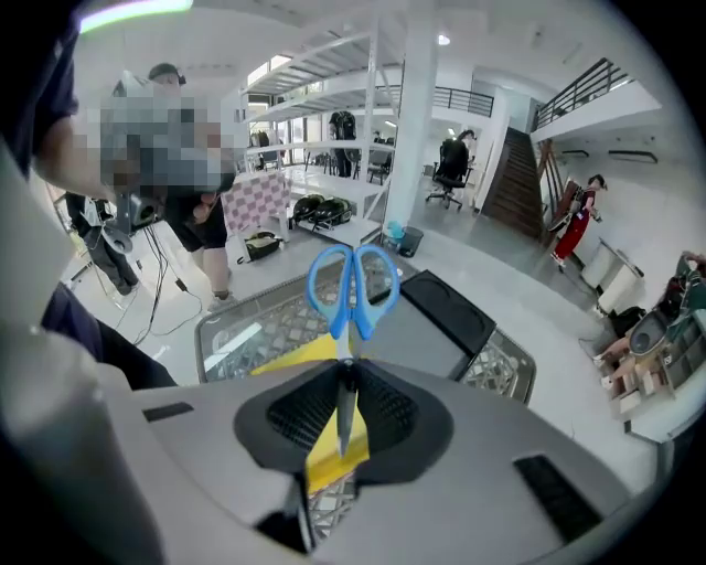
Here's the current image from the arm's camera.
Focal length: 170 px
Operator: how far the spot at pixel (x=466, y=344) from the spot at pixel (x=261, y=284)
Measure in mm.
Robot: 1427 mm.
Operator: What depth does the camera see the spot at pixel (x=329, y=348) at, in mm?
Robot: 276 mm.
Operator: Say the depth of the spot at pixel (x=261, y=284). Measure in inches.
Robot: 51.2 in.
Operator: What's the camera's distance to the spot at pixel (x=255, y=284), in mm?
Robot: 1298 mm.
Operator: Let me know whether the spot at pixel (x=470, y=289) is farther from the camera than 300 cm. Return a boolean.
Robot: False
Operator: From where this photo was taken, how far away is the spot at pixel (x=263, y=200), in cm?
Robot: 124.9 cm.
